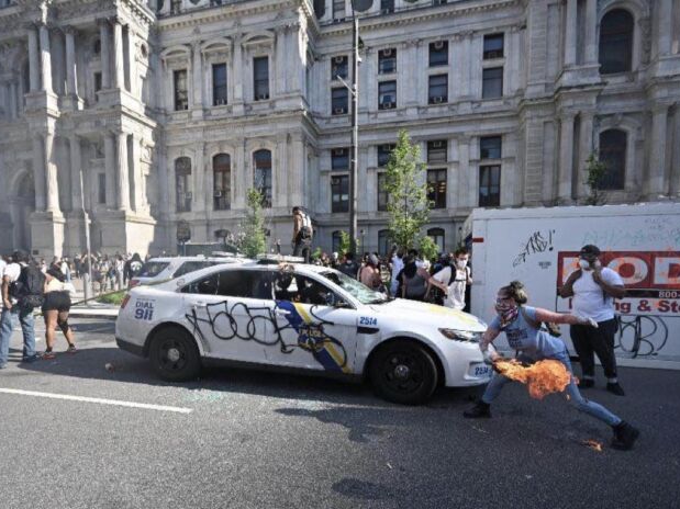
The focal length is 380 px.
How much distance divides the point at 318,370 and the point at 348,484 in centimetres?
200

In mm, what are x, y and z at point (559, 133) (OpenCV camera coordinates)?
(14121, -7885, 26315)

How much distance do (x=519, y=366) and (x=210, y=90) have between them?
102 feet

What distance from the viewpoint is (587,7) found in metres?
25.5

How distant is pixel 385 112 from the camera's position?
30869 mm

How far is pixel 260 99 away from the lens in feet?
95.3

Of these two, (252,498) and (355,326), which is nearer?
(252,498)

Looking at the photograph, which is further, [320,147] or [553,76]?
[320,147]

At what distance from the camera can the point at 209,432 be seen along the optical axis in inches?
156

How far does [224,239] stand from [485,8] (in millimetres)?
24855

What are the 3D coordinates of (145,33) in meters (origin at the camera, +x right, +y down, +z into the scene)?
(-14.87, -16.88, 28.15)

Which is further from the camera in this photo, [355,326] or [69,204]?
[69,204]

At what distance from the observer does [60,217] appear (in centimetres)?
2603

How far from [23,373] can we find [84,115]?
27.0 meters

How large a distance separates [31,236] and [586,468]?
117 ft

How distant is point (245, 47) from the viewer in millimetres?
28217

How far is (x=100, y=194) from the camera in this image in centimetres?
2806

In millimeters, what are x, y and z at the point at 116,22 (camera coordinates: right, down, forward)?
(-15430, -16049, 25325)

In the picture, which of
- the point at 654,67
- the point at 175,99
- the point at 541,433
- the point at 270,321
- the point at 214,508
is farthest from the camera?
the point at 175,99

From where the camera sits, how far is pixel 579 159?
26147 mm

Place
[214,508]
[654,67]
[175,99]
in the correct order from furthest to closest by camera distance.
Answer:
1. [175,99]
2. [654,67]
3. [214,508]

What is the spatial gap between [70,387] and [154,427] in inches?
81.2

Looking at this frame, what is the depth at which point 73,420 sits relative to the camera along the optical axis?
407 centimetres
